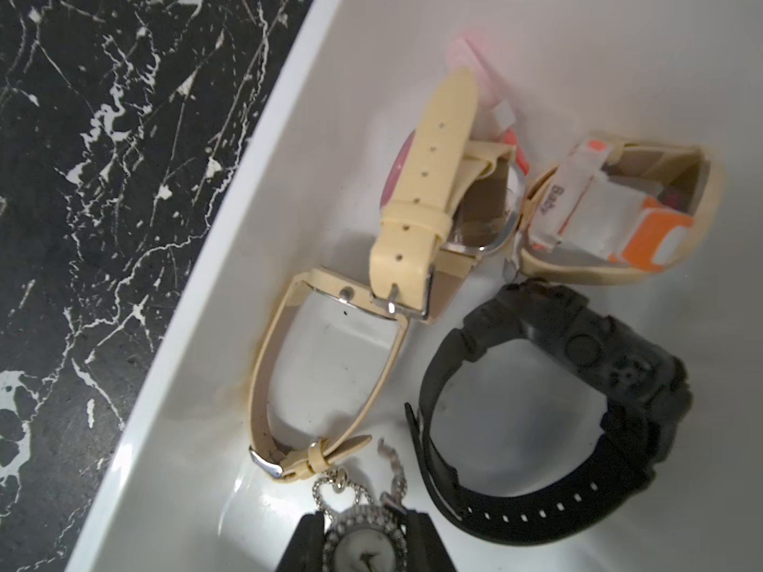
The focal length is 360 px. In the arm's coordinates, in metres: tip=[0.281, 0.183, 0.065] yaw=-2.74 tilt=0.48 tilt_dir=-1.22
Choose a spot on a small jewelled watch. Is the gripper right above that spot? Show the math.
Small jewelled watch: at (363, 562)
Spot straight below the gripper: (388, 533)
Error right in the picture ~ -0.007 m
Error up in the picture ~ 0.000 m
Picture right, in the arm's axes = (cos(yaw), sin(yaw)) = (cos(-2.74), sin(-2.74)) = (-0.920, -0.391)
Picture up, in the arm's axes = (-sin(yaw), cos(yaw)) = (0.391, -0.920)
Move = error right * picture right + error up * picture up = -0.007 * (-0.920, -0.391) + 0.000 * (0.391, -0.920) = (0.006, 0.003) m
Target = tip + move = (0.281, 0.183) + (0.006, 0.003) = (0.287, 0.186) m
Distance to move = sqrt(0.006**2 + 0.003**2) = 0.007 m
Lined up (within 0.02 m)? 0.007 < 0.02, so yes
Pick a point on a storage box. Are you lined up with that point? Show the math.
Storage box: at (201, 356)
Spot straight below the gripper: (388, 533)
Error right in the picture ~ -0.048 m
Error up in the picture ~ 0.043 m
Picture right, in the arm's axes = (cos(yaw), sin(yaw)) = (cos(-2.74), sin(-2.74)) = (-0.920, -0.391)
Picture up, in the arm's axes = (-sin(yaw), cos(yaw)) = (0.391, -0.920)
Move = error right * picture right + error up * picture up = -0.048 * (-0.920, -0.391) + 0.043 * (0.391, -0.920) = (0.061, -0.021) m
Target = tip + move = (0.281, 0.183) + (0.061, -0.021) = (0.342, 0.162) m
Distance to move = sqrt(0.061**2 + (-0.021)**2) = 0.065 m
Lined up (within 0.02 m)? 0.065 >= 0.02, so no
